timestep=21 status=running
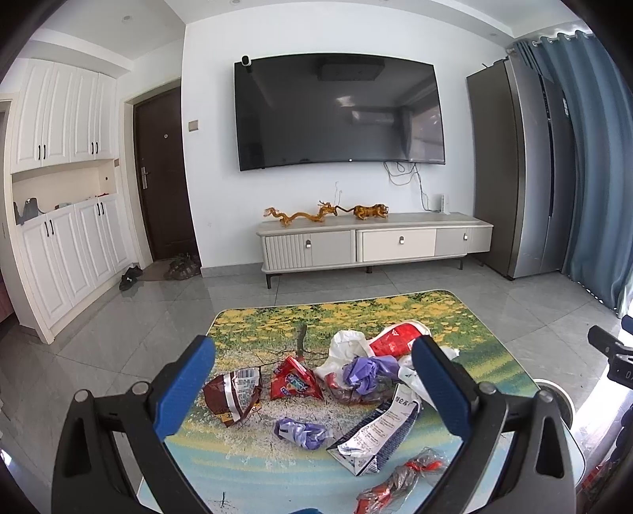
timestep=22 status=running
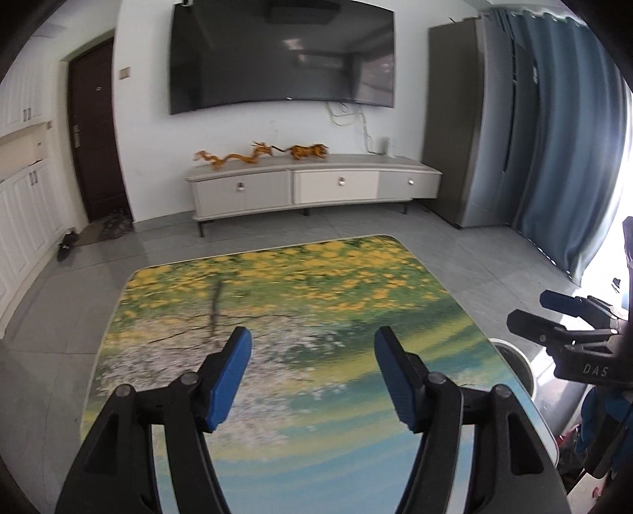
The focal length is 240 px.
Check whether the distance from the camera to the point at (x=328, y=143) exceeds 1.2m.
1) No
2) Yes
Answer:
2) Yes
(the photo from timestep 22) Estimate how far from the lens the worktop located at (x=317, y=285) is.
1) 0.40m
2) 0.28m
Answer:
1) 0.40m
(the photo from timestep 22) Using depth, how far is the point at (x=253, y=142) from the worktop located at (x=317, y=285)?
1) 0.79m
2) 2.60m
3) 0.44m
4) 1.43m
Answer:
4) 1.43m
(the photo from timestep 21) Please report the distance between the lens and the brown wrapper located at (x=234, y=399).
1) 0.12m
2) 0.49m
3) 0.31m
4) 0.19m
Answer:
3) 0.31m
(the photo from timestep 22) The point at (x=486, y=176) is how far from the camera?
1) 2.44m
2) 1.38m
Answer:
2) 1.38m
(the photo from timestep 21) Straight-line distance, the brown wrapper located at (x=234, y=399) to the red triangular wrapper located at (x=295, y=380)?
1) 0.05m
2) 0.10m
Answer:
2) 0.10m
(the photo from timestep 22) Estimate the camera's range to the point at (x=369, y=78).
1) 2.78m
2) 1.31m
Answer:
2) 1.31m
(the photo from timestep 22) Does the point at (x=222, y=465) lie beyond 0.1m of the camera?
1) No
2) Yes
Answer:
2) Yes
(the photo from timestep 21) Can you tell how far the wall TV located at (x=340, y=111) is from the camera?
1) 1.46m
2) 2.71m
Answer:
1) 1.46m
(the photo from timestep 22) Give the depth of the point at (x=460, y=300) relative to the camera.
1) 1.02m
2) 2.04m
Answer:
1) 1.02m
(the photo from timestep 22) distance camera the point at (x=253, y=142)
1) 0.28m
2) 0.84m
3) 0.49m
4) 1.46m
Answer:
4) 1.46m
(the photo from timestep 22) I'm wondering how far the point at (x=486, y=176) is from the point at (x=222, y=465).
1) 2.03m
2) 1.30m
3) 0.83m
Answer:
1) 2.03m
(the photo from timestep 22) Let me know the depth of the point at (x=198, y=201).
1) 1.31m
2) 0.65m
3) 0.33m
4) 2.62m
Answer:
1) 1.31m
